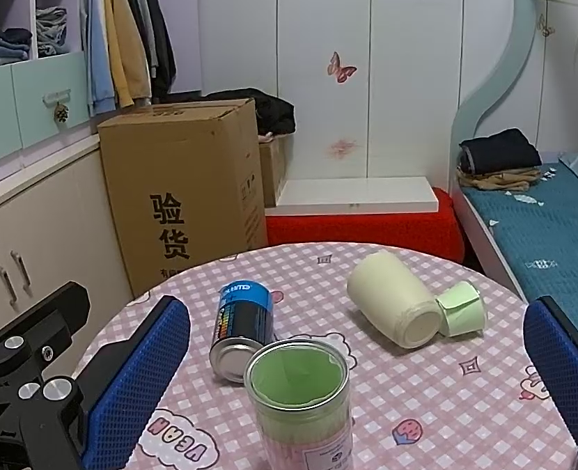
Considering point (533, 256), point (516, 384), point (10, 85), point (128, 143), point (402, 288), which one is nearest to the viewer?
point (516, 384)

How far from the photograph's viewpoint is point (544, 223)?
124.6 cm

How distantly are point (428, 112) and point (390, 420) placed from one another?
1.615 m

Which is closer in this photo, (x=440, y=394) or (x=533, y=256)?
(x=440, y=394)

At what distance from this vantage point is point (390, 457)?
334 millimetres

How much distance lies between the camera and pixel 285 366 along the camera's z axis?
0.969 feet

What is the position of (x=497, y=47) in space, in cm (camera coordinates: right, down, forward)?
(88.0, -79.7, 154.5)

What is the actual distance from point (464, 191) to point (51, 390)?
1711mm

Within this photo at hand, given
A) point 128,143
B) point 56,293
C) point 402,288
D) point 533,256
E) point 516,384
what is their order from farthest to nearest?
point 128,143 → point 533,256 → point 402,288 → point 516,384 → point 56,293

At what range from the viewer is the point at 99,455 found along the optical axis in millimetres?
75

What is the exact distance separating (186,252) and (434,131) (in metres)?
1.171

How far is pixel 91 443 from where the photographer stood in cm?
7.4

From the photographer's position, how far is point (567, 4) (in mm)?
1379

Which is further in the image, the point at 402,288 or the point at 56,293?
the point at 402,288

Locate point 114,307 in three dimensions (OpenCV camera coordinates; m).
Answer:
(-0.601, 0.258, 1.372)

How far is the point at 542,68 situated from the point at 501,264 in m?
1.029

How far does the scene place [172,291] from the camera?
610 millimetres

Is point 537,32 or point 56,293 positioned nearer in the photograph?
point 56,293

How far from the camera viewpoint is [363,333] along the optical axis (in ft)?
1.633

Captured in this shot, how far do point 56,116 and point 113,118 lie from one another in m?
0.202

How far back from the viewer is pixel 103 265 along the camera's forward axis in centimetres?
130.9

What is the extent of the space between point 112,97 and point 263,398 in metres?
1.322

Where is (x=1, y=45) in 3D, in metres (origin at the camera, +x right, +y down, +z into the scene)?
(-0.799, -0.459, 0.877)
